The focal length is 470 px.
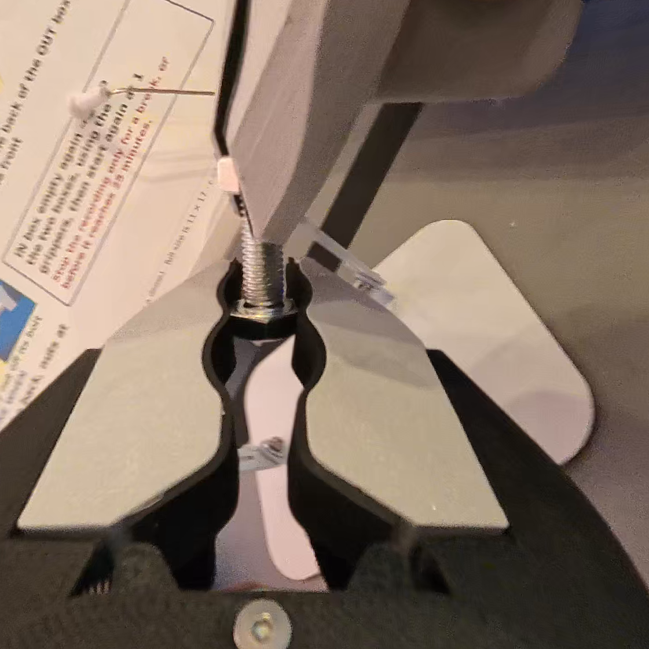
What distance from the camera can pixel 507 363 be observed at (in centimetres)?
26.1

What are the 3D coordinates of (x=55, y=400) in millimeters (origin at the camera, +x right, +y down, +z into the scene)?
(-47, 13, 77)

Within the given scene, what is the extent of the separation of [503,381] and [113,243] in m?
0.204

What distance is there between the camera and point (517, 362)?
10.14 inches

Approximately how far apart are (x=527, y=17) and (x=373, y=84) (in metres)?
0.032

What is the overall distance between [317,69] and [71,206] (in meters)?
0.153

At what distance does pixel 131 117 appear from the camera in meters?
0.174

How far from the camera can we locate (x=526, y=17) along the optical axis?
8.1 cm

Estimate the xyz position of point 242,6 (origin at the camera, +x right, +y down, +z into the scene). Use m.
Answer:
(-0.018, -0.067, 0.094)

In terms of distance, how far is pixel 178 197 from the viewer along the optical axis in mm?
171

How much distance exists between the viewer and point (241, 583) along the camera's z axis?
0.343m

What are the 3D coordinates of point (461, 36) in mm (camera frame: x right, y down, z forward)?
(22, -48, 78)

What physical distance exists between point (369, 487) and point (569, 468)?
0.640ft

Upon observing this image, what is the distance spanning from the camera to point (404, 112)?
388 mm

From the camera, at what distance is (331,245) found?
0.809 ft

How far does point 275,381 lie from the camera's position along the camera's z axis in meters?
0.383
